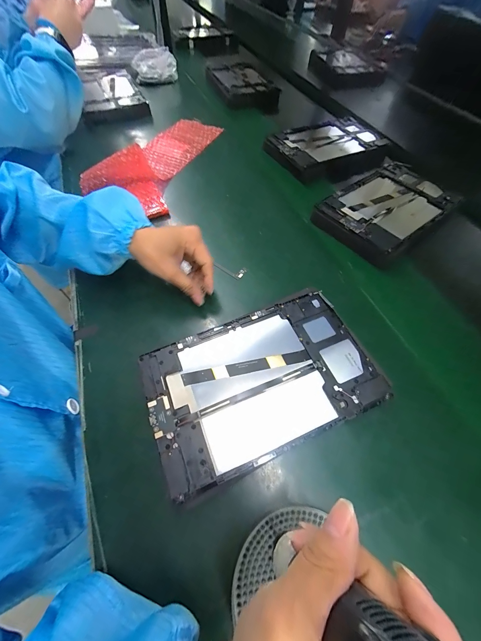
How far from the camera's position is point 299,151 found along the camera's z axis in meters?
0.505

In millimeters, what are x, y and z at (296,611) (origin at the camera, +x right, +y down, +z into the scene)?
(24, 125, 108)

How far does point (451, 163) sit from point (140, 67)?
3.179 feet

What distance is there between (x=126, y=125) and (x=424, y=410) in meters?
0.844

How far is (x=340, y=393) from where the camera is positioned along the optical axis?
0.260 metres

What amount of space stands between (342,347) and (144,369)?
0.740 feet

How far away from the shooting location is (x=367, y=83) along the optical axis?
770mm

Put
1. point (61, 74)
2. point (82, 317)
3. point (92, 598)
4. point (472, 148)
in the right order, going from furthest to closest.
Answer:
point (472, 148) > point (61, 74) > point (82, 317) > point (92, 598)

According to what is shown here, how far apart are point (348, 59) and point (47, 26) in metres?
0.906

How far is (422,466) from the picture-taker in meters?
0.261

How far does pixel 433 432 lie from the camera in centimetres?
27.9

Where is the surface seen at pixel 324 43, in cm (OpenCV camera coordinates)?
(36.0, -118.5, 107.3)

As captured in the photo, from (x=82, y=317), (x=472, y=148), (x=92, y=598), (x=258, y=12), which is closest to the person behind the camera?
(x=92, y=598)

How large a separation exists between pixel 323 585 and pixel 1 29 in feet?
5.583

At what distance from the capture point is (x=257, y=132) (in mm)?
641

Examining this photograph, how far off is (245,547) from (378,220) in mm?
455

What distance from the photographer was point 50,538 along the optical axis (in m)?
0.228

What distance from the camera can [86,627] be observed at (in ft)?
0.568

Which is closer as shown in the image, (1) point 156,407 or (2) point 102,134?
(1) point 156,407

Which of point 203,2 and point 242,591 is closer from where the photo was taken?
point 242,591

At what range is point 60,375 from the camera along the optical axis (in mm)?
295

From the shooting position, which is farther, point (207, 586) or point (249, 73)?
point (249, 73)

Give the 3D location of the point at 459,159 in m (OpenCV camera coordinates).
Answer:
(0.671, -0.495, 0.769)
